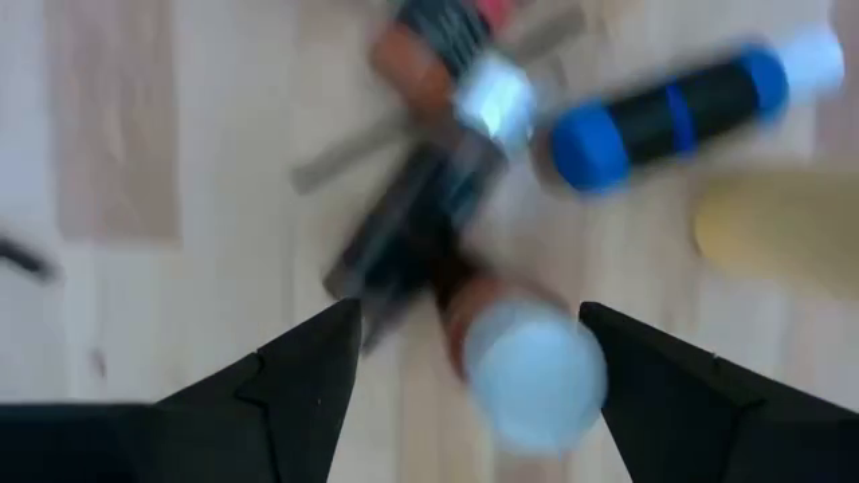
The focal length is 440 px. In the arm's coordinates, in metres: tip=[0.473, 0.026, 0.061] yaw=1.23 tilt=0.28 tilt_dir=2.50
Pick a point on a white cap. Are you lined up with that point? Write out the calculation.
White cap: pixel (534, 362)
Going straight down, the gripper lands at: (471, 317)
Offset right in the picture ≈ 0.007 m
Offset up in the picture ≈ -0.001 m
Picture right, in the arm's axes = (cos(yaw), sin(yaw)) = (cos(1.23), sin(1.23)) = (0.334, 0.942)
Picture up, in the arm's axes = (-sin(yaw), cos(yaw)) = (-0.942, 0.334)
Move = offset right · picture right + offset up · picture up = 0.007 · (0.334, 0.942) + (-0.001) · (-0.942, 0.334) = (0.003, 0.006) m
New position = tip + move = (0.473, 0.026) + (0.003, 0.006) = (0.476, 0.032) m
Distance to move = √(0.003² + 0.006²) = 0.007 m
Lined up (within 0.02 m)? 0.007 < 0.02, so yes
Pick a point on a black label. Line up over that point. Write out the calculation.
Black label: pixel (448, 22)
Going straight down, the gripper lands at: (471, 317)
Offset right in the picture ≈ -0.002 m
Offset up in the picture ≈ 0.085 m
Picture right, in the arm's axes = (cos(yaw), sin(yaw)) = (cos(1.23), sin(1.23)) = (0.334, 0.942)
Picture up, in the arm's axes = (-sin(yaw), cos(yaw)) = (-0.942, 0.334)
Move = offset right · picture right + offset up · picture up = -0.002 · (0.334, 0.942) + 0.085 · (-0.942, 0.334) = (-0.081, 0.027) m
New position = tip + move = (0.473, 0.026) + (-0.081, 0.027) = (0.392, 0.053) m
Distance to move = √((-0.081)² + 0.027²) = 0.085 m
Lined up before moving (within 0.02 m)? 0.085 ≥ 0.02, so no
